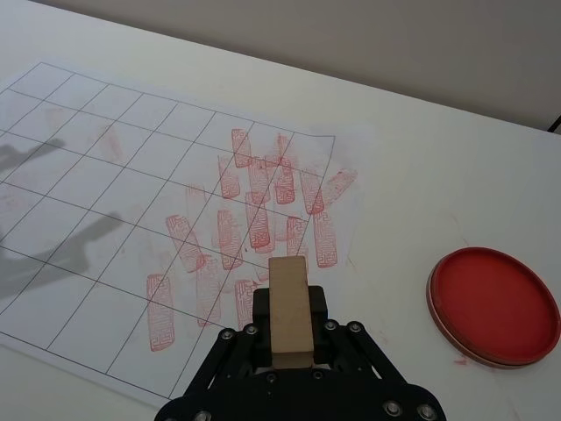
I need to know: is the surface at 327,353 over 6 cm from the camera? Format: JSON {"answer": true}
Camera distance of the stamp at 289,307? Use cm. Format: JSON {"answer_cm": 14.8}
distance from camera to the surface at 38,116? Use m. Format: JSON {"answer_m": 0.260}
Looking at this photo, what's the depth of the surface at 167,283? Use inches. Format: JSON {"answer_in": 7.7}
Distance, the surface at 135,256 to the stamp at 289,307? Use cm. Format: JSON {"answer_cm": 10.8}
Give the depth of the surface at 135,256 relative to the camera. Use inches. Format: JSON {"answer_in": 8.0}
